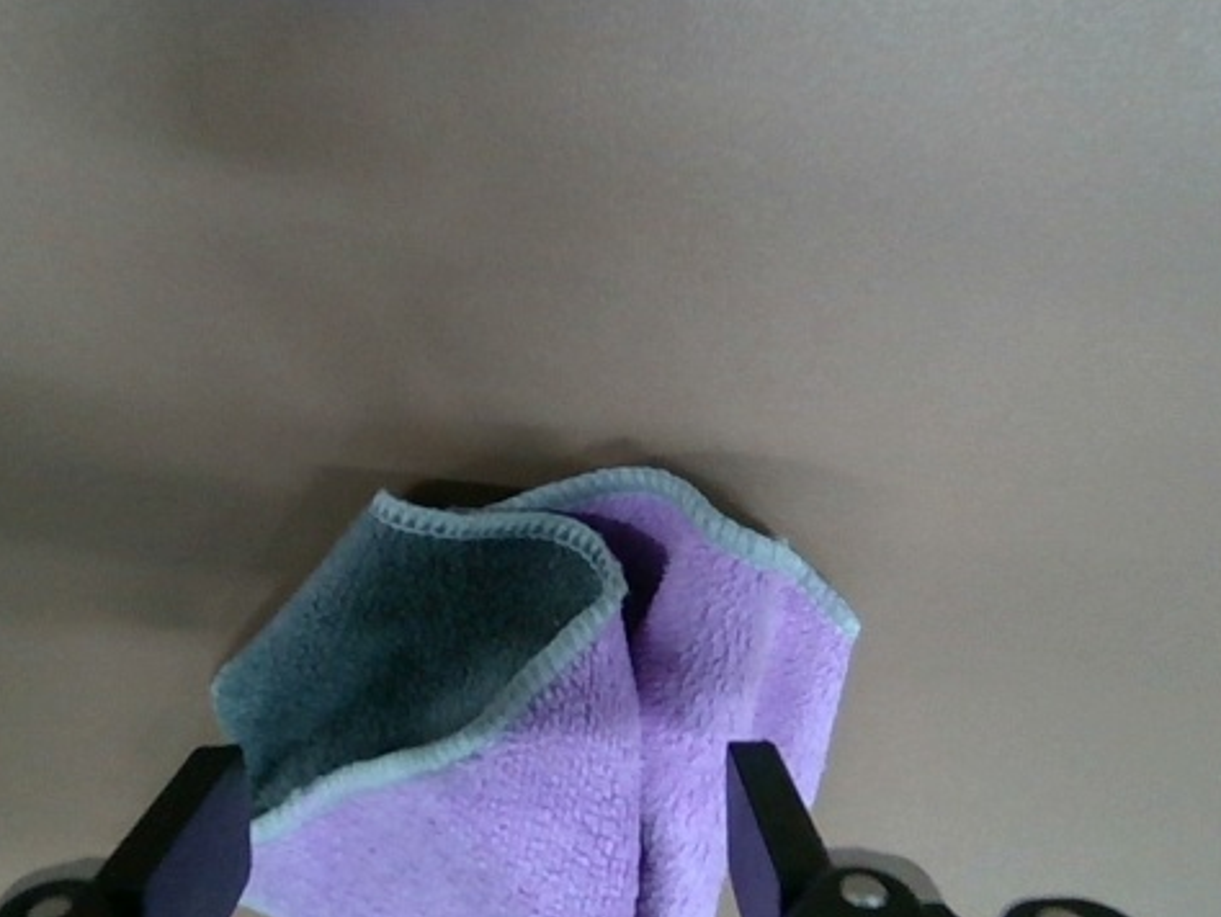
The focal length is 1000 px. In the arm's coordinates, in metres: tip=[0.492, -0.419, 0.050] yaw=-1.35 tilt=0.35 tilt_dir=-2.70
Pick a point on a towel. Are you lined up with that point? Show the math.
Towel: pixel (549, 817)
Spot straight below the gripper: (485, 692)
Error right in the image: about 0.011 m
Error up in the image: about -0.023 m
Image right, in the arm's axes = (cos(yaw), sin(yaw)) = (cos(-1.35), sin(-1.35)) = (0.219, -0.976)
Image up, in the arm's axes = (-sin(yaw), cos(yaw)) = (0.976, 0.219)
Move = error right * image right + error up * image up = 0.011 * (0.219, -0.976) + (-0.023) * (0.976, 0.219) = (-0.020, -0.016) m
Target = tip + move = (0.492, -0.419) + (-0.020, -0.016) = (0.472, -0.435) m
Distance to move = sqrt((-0.020)^2 + (-0.016)^2) = 0.026 m
Lined up (within 0.02 m)? 0.026 >= 0.02, so no
